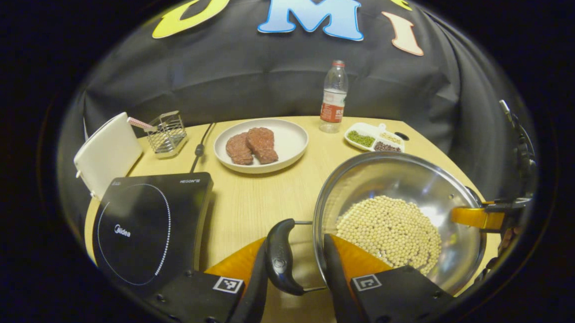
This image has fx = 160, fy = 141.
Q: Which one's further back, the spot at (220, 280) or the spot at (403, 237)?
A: In this photo, of the spot at (220, 280) and the spot at (403, 237), the more distant one is the spot at (403, 237).
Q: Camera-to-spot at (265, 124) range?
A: The depth of the spot at (265, 124) is 16.5 inches.
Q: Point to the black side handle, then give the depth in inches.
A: (280, 256), 3.9 inches
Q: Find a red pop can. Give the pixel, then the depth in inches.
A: The camera can't see the red pop can from here.
